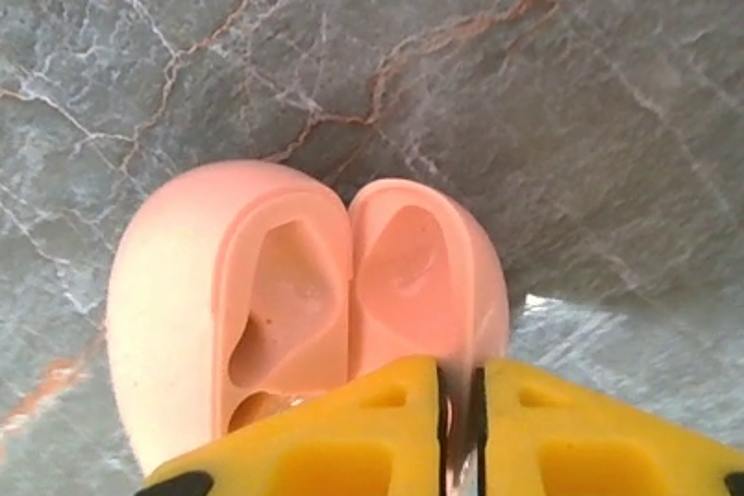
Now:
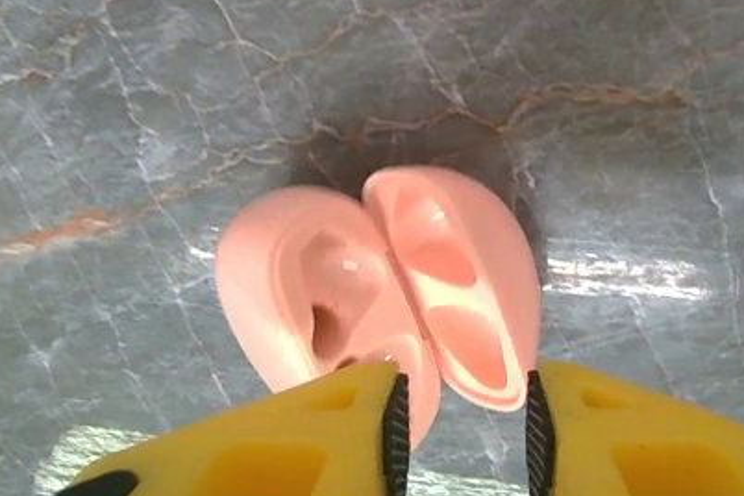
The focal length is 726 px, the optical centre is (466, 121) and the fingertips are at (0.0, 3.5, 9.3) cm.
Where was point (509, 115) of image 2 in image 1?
[372, 101]
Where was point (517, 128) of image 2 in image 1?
[386, 112]
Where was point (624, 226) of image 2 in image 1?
[558, 177]
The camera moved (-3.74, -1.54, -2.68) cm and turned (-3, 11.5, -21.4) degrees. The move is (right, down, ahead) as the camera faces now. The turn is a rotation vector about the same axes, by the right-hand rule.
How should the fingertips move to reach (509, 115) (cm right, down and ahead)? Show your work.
In image 1: (372, 101)
Lens distortion: small
Corrected for the turn = (372, 101) rotated by (3, -11.5, 21.4) degrees = (243, -1)
Parallax in x = 243 - 509 = -266 px
Pixels from centre = 243 - 466 = -223 px
Depth = (focal length * move right - pixels from centre * move ahead) / parallax = (726 * (-3.74) - (-223) * (-2.68)) / (-266) = (-2715.24 - 597.64) / (-266) = -3312.88 / (-266) = 12.5 cm
Right of the camera = (x - centre x) * depth / focal length = (509 - 466) * 12.5 / 726 = 0.7 cm
Down from the camera = (y - centre y) * depth / focal length = (115 - 121) * 12.5 / 726 = -0.1 cm
From the fingertips = (right, down, depth) - fingertips = (0.7, -0.1, 12.5) - (0.0, 3.5, 9.3) = (0.7, -3.6, 3.2) cm
Between the fingers? no
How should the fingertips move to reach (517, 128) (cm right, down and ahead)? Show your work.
In image 1: (386, 112)
Lens distortion: small
Corrected for the turn = (386, 112) rotated by (3, -11.5, 21.4) degrees = (253, 16)
Parallax in x = 253 - 517 = -264 px
Pixels from centre = 253 - 466 = -213 px
Depth = (focal length * move right - pixels from centre * move ahead) / parallax = (726 * (-3.74) - (-213) * (-2.68)) / (-264) = (-2715.24 - 570.84) / (-264) = -3286.08 / (-264) = 12.4 cm
Right of the camera = (x - centre x) * depth / focal length = (517 - 466) * 12.4 / 726 = 0.9 cm
Down from the camera = (y - centre y) * depth / focal length = (128 - 121) * 12.4 / 726 = 0.1 cm
From the fingertips = (right, down, depth) - fingertips = (0.9, 0.1, 12.4) - (0.0, 3.5, 9.3) = (0.9, -3.4, 3.1) cm
Between the fingers? no
